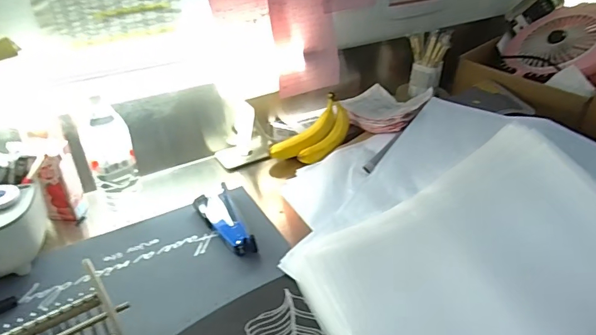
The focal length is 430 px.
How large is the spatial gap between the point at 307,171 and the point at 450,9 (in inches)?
22.81

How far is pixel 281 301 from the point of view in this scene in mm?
590

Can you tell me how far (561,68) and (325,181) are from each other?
0.593 m

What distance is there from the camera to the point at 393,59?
1066 mm

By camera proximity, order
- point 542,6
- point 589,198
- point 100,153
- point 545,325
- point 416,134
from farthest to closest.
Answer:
1. point 542,6
2. point 416,134
3. point 100,153
4. point 589,198
5. point 545,325

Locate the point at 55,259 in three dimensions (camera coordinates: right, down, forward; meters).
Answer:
(-0.360, 0.136, 0.643)

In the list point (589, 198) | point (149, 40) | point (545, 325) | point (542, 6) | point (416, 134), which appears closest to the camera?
point (545, 325)

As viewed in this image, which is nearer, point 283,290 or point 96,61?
point 283,290

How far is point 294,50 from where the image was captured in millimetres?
836

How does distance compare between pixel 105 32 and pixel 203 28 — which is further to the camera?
pixel 203 28

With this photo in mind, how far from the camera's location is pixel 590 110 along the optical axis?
0.837m

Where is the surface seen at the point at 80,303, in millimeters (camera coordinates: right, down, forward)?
(-251, 156, 499)

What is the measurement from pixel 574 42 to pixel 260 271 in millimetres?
883

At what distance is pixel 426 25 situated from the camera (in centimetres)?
103.5

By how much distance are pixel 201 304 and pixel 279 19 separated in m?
0.521

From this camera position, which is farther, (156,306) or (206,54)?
(206,54)

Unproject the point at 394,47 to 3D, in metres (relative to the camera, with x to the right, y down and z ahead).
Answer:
(0.238, -0.296, 1.057)

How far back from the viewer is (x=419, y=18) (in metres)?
1.021

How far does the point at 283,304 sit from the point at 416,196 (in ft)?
0.883

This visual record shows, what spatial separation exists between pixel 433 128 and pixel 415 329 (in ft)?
1.262

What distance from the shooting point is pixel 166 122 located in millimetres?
940

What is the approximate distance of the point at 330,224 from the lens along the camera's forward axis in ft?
2.314

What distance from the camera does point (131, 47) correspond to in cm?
71.0
